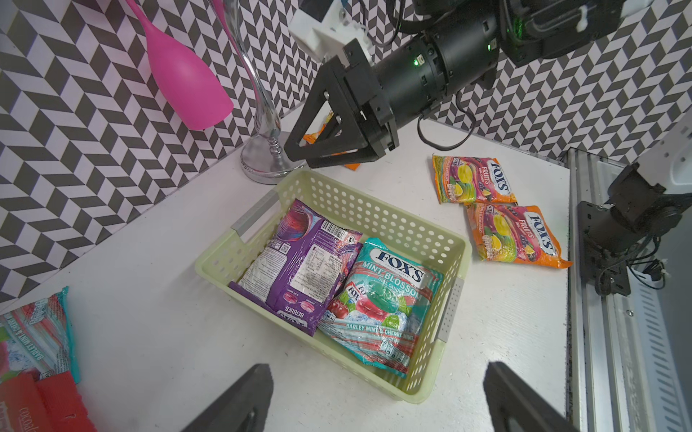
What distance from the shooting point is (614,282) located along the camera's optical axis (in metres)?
0.378

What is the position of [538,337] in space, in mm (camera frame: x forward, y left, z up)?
(346, -249, -146)

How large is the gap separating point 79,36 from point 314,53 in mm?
332

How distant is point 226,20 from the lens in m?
0.345

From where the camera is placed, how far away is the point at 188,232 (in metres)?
0.420

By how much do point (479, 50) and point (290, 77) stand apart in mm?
576

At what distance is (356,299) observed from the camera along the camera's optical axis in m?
0.332

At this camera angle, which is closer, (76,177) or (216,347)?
(216,347)

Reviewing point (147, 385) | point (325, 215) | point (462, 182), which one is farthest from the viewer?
point (462, 182)

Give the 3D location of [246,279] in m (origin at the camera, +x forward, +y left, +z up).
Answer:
(0.346, 0.167, -0.069)

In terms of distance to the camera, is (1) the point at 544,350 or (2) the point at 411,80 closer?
(2) the point at 411,80

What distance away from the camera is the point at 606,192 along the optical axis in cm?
53.3

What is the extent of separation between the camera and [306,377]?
29.8cm

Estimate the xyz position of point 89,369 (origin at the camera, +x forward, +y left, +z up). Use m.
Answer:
(0.296, 0.336, -0.161)

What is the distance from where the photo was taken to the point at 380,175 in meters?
0.524

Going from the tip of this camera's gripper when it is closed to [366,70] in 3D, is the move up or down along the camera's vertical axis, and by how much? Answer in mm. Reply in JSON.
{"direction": "up", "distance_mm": 165}

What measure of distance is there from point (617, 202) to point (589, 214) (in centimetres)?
10.8

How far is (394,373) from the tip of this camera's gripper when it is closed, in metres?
0.237

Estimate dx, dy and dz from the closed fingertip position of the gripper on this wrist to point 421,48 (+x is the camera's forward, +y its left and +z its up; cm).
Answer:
(10.5, -4.8, 19.0)

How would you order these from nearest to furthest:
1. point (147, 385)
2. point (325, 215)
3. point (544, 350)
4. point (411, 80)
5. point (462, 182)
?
point (411, 80)
point (147, 385)
point (544, 350)
point (325, 215)
point (462, 182)

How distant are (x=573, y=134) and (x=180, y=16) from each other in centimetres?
85.1

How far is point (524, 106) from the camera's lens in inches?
24.05

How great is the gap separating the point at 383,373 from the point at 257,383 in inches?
10.15

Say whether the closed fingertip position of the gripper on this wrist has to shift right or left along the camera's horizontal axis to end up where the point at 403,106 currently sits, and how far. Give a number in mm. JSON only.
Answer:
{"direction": "right", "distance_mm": 36}

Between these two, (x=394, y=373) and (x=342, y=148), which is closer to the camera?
(x=342, y=148)

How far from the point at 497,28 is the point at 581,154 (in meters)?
0.606

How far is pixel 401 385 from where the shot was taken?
11.63 inches
